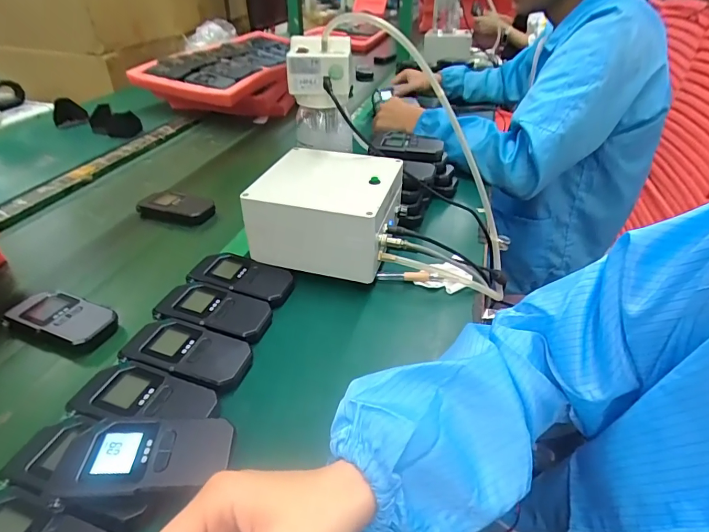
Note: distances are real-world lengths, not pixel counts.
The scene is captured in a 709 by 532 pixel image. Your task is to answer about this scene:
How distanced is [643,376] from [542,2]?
75.9 cm

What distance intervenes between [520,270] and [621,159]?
0.279 metres

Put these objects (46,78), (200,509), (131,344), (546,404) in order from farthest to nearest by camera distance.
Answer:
(46,78) > (131,344) > (546,404) > (200,509)

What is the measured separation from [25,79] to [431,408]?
1418mm

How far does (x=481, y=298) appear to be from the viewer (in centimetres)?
49.1

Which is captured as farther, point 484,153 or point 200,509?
point 484,153

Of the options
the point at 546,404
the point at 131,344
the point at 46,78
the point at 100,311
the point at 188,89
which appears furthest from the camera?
the point at 46,78

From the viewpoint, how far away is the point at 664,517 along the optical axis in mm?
248

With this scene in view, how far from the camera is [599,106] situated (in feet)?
2.123

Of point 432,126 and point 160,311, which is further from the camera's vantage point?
point 432,126

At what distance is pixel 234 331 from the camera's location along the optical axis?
1.391 feet

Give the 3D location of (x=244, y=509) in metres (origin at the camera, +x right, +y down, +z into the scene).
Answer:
(-0.059, 0.130, 0.222)

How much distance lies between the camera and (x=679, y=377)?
0.804ft

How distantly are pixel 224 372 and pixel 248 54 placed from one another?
1.016m

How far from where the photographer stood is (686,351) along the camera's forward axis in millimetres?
255

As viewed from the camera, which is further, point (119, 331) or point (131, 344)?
point (119, 331)

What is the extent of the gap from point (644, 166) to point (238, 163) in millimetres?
781

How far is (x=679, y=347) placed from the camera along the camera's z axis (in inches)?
10.21

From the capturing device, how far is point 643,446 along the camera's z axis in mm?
267

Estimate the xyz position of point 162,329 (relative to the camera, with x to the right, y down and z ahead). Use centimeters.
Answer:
(-19.3, 6.4, 41.8)

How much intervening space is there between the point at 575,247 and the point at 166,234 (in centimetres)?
77.2

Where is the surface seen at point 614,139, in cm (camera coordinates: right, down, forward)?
(44.4, -21.6, 71.0)

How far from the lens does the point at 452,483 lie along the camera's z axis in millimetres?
270
